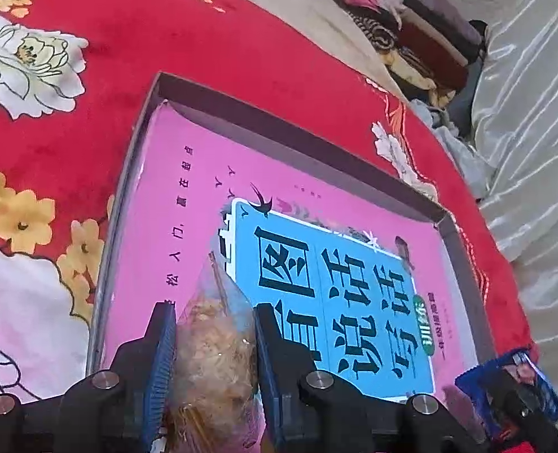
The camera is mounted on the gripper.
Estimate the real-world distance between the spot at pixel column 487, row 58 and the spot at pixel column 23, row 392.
208.5 centimeters

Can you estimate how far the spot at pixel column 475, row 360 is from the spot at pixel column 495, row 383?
8.0 centimeters

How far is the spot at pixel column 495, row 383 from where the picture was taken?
18.7 centimeters

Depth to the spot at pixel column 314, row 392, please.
7.3 centimeters

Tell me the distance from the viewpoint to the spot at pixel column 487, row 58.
147.1 centimeters

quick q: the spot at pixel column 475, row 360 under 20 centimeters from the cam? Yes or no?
No

